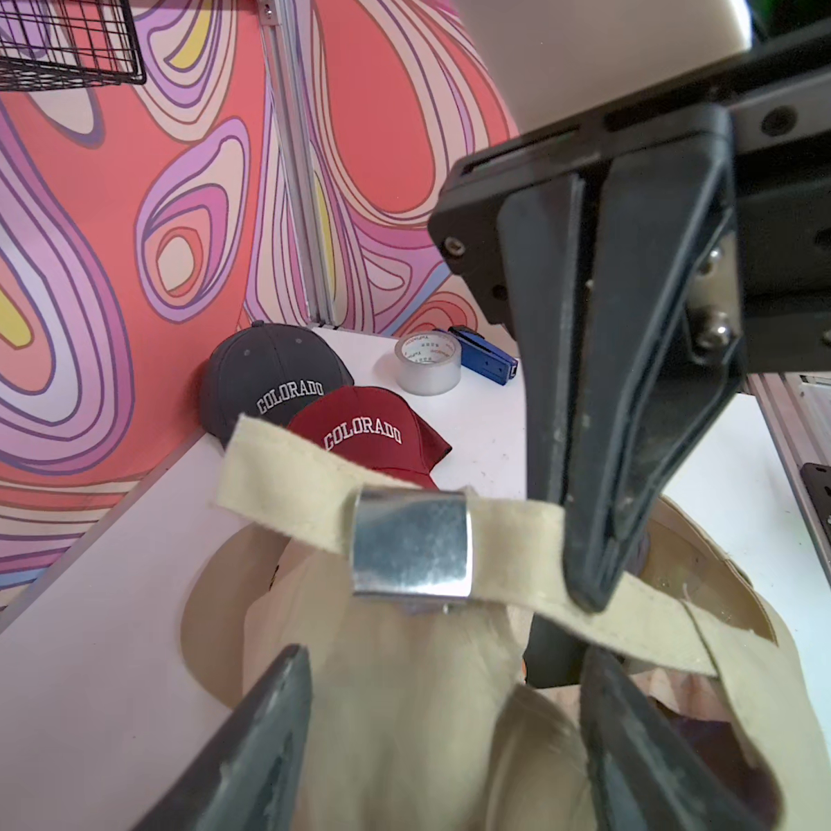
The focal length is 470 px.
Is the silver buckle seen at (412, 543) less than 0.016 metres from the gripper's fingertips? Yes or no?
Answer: no
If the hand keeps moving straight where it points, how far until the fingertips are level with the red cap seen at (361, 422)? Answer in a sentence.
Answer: Measured along the approach axis, the fingertips are short of the red cap seen at (361, 422) by 34.8 centimetres.
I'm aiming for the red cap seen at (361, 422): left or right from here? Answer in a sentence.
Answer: Aligning the TCP with the red cap seen at (361, 422) requires a shift to the left.
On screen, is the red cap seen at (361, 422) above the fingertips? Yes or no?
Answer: Yes.
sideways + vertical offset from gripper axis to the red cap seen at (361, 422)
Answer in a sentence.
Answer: To line the gripper up with the red cap seen at (361, 422) in its own frame, it should move 7.8 centimetres to the left and 13.4 centimetres down.
